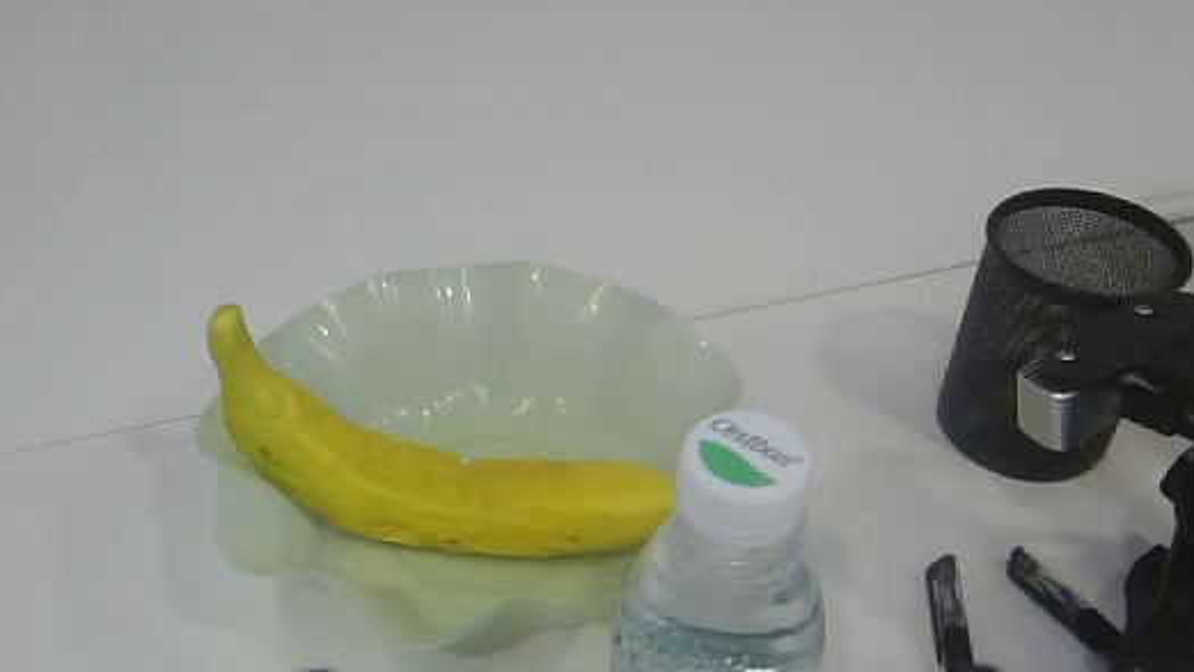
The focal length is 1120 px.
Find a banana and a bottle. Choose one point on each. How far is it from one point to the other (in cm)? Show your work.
Banana: at (383, 487), depth ≈ 45.4 cm
Bottle: at (720, 620), depth ≈ 28.8 cm
Offset across the image ≈ 12.5 cm
Depth offset = 45.4 − 28.8 = 16.6 cm
Total distance = √(offset across the image² + depth offset²) = √(12.5² + 16.6²) = 20.8 cm
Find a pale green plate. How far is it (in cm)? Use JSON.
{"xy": [491, 356], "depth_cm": 53.5}
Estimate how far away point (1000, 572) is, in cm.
48.1
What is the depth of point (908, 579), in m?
0.48
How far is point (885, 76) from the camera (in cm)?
82.1
